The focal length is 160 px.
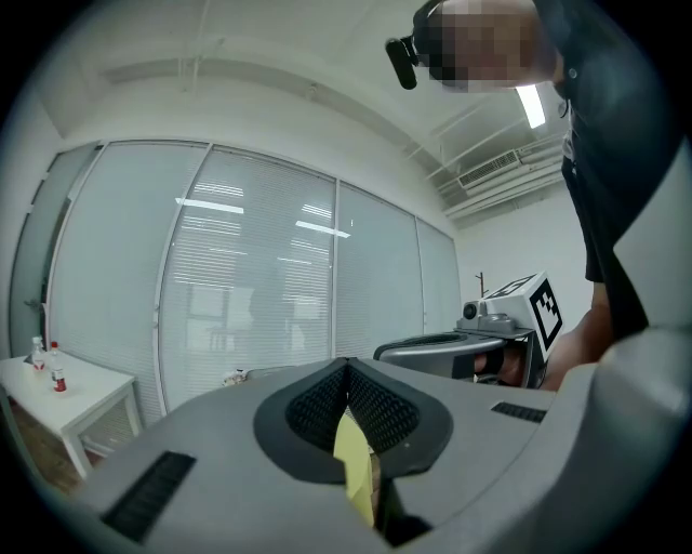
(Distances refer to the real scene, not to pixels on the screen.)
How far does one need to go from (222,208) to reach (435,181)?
3155mm

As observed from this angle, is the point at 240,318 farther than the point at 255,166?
No

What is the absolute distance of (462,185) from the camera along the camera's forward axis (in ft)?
6.21

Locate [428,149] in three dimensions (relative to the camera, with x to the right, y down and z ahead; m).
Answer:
(1.182, -1.852, 1.855)

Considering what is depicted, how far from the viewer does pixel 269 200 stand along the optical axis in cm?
103.6

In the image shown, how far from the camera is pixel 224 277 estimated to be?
83.2cm

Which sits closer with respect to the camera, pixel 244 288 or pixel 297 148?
pixel 244 288

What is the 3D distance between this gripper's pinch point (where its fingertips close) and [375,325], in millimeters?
1278

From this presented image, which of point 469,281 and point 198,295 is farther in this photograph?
point 469,281

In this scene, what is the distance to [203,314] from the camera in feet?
2.42

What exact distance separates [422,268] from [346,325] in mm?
1159

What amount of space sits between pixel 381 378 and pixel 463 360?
0.08 metres

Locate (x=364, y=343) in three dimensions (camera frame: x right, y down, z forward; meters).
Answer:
(0.143, 0.523, 1.239)

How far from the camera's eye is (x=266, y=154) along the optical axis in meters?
1.03

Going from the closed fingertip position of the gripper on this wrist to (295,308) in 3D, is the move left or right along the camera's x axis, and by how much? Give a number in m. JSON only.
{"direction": "left", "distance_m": 0.340}

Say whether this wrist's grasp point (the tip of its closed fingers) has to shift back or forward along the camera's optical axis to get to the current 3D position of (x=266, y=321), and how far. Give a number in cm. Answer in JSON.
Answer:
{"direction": "forward", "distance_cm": 80.9}

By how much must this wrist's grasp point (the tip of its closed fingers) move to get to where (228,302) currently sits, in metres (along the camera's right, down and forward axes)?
(-0.696, 0.090, 0.715)

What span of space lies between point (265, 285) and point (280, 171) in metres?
0.90

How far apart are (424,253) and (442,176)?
1.71 meters

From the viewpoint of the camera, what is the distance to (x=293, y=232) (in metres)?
1.10

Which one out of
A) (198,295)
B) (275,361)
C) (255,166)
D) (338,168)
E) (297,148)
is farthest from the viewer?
(338,168)

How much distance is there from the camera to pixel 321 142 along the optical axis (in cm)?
136.1

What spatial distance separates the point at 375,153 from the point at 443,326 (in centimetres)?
238.5

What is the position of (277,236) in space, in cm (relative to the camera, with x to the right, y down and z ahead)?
(-46.8, -28.0, 103.4)

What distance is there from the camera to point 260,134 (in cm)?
103.9

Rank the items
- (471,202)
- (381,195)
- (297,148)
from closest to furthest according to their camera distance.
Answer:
1. (297,148)
2. (381,195)
3. (471,202)

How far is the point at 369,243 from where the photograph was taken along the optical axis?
4.679ft
